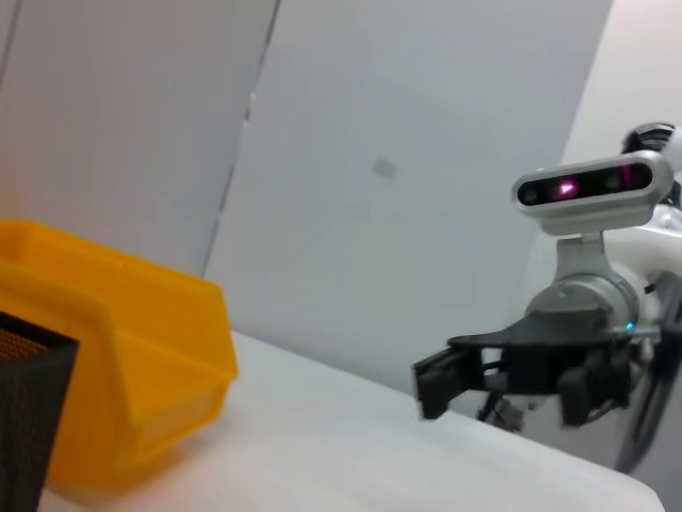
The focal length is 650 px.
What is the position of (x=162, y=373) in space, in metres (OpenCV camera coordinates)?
(-0.131, 0.088, 0.500)

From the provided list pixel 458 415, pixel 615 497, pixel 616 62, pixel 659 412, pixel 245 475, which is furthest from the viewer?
pixel 616 62

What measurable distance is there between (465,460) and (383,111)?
1.440 feet

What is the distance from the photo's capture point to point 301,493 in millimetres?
478

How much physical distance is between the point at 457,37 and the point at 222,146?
1.067ft

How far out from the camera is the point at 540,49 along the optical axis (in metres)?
0.795

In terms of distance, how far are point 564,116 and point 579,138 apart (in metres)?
1.695

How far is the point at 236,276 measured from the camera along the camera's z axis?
887 mm

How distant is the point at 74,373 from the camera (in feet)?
1.272

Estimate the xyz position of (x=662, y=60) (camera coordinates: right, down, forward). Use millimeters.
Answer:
(1137, -688, 2270)

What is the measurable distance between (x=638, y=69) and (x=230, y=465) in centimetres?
228.7

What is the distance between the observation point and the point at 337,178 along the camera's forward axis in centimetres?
85.3

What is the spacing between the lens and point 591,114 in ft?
7.674

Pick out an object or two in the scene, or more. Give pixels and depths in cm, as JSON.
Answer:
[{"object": "trash can", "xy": [118, 353], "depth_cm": 37.7}]

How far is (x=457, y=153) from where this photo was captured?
2.696ft

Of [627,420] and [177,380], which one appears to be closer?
[177,380]

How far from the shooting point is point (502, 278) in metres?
0.823

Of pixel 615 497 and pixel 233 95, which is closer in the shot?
pixel 615 497
